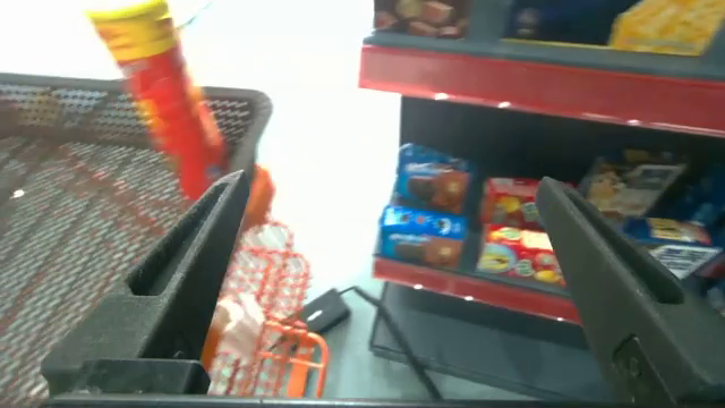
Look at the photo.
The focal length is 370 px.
[request] Along the viewing direction, how far away is the spot at (x=62, y=93)? [meters]
[reply] I'd say 0.415 m.
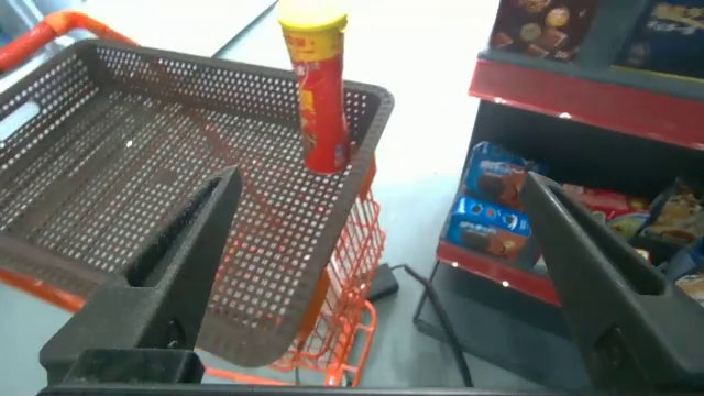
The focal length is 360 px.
[request] Along the viewing direction, how far away is the yellow lid at (x=312, y=15)? [meters]
[reply] I'd say 0.317 m.
